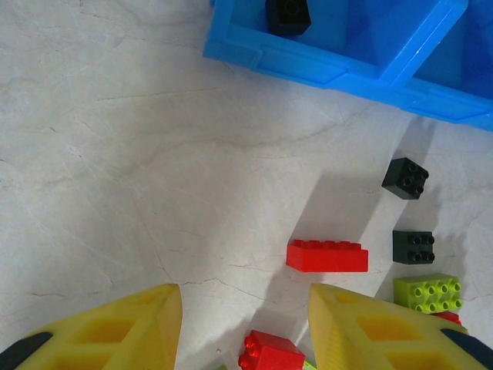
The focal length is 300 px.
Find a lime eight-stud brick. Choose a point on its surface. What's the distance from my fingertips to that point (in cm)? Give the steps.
Where the fingertips would meet: at (244, 300), depth ≈ 9.3 cm
Lime eight-stud brick: at (434, 293), depth ≈ 28.8 cm
Forward = object depth - fingertip depth = 28.8 - 9.3 = 19.5 cm
Right of the fingertips ≈ 18.4 cm
Down from the fingertips ≈ 6.8 cm
Straight-line distance = √(forward² + right² + down²) = √(19.5² + 18.4² + 6.8²) = 27.7 cm
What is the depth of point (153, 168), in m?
0.249
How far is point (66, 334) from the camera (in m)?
0.062
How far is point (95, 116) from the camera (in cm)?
23.9
